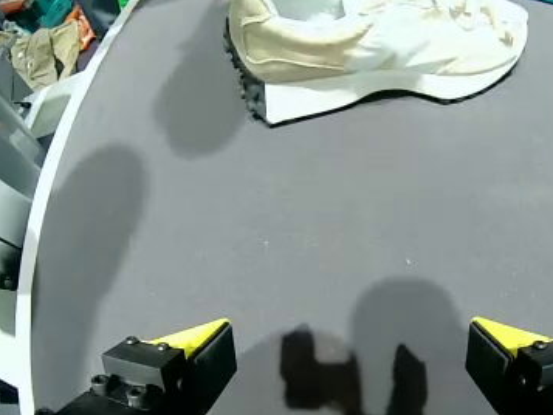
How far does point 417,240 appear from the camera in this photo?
0.687ft

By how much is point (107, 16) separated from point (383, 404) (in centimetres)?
129.9

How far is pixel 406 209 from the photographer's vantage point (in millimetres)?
220

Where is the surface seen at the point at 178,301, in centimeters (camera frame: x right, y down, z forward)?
(-7.4, 6.7, 22.7)

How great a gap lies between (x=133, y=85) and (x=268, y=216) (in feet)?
0.80

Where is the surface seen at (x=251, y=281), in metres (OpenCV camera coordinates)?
(-0.018, 0.050, 0.222)

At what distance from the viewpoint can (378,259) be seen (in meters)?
0.21

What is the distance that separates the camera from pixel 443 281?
0.20 m

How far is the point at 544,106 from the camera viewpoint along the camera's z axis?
231 mm

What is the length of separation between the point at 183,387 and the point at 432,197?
0.21 m

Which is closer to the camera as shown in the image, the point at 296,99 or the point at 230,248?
the point at 230,248

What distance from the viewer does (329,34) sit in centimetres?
20.4

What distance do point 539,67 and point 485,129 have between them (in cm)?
14.1

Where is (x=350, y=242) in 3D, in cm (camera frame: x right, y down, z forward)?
(5.0, 2.4, 21.9)

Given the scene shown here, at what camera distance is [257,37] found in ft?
0.73

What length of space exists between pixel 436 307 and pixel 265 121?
199 millimetres

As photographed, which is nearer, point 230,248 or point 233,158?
point 230,248

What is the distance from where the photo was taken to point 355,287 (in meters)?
0.21

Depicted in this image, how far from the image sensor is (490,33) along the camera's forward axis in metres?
0.21

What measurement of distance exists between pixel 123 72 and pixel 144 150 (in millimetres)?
154

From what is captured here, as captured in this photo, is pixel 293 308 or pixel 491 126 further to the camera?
pixel 491 126
